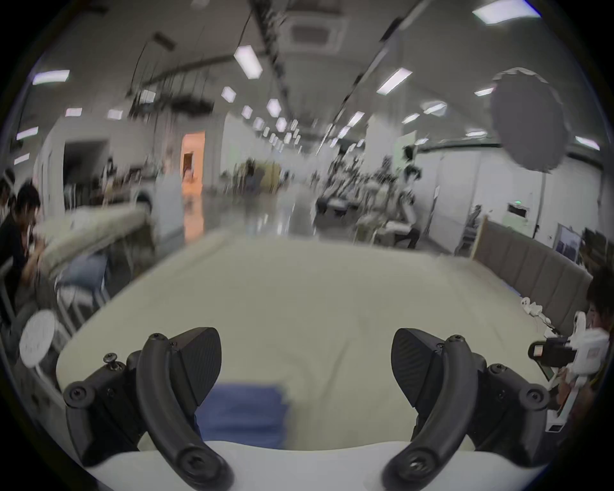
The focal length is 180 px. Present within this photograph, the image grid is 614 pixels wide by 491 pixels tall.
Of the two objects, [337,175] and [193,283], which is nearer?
[193,283]

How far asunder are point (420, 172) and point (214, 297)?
114.89 inches

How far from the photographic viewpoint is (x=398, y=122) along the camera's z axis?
15.619 ft

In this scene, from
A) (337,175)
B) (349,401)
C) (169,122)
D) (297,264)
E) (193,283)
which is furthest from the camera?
(169,122)

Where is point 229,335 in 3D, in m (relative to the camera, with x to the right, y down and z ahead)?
(-0.187, 0.214, 0.379)

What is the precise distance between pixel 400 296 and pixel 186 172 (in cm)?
822.8

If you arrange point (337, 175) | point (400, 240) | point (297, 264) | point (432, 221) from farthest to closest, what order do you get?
point (337, 175) > point (432, 221) > point (400, 240) > point (297, 264)

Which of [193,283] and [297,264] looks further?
[297,264]

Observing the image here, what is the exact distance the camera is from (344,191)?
5.07 m

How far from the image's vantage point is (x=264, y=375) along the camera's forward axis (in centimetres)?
29.8

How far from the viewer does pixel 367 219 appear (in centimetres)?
165.0

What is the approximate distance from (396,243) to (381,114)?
16.671 feet

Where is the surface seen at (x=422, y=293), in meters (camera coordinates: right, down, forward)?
(0.470, 0.191, 0.634)

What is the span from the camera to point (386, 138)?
5.06m

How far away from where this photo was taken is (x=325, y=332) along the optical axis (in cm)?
43.1

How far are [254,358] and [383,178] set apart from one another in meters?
2.53

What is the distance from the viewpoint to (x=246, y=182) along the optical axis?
6581 mm

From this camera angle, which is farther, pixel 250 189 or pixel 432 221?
pixel 250 189

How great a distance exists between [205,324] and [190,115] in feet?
25.94

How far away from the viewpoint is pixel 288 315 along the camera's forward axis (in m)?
0.48

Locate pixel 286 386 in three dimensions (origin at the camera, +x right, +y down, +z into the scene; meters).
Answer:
(-0.040, 0.269, 0.281)

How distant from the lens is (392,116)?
4711 millimetres

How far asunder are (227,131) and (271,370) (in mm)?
7900
